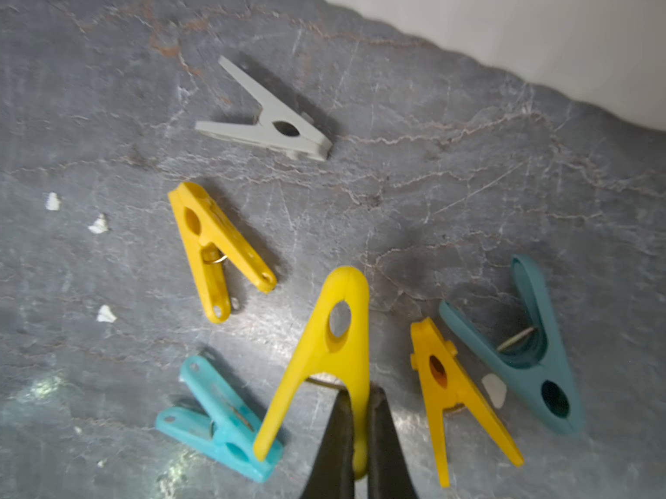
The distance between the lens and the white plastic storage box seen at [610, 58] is 8.9 centimeters.
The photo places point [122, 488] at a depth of 15.5 centimeters.
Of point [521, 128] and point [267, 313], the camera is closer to point [521, 128].
